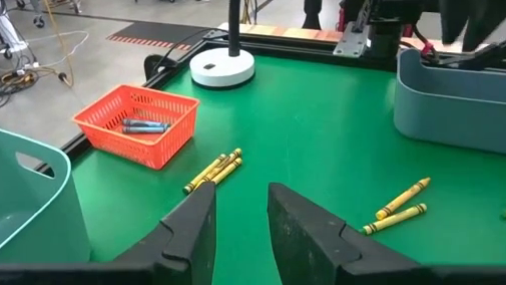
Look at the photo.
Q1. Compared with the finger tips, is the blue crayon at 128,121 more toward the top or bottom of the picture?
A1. top

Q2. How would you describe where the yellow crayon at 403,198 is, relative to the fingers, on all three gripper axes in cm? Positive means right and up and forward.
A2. (+19.8, -12.6, +21.5)

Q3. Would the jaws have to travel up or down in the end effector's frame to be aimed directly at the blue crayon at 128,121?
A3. down

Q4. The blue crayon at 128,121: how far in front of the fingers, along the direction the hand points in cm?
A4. 40.3

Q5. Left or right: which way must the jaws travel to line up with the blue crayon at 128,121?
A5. left

